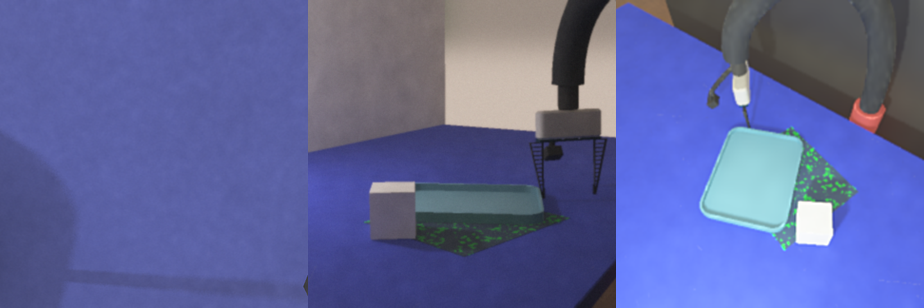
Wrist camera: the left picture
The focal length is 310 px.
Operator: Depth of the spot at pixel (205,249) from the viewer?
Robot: 10.1 cm
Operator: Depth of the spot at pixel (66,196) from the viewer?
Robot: 8.6 cm
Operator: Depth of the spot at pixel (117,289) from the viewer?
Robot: 11.3 cm
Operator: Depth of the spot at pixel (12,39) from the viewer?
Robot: 6.2 cm
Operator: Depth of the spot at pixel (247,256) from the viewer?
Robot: 10.4 cm
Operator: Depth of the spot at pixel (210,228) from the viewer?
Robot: 9.6 cm
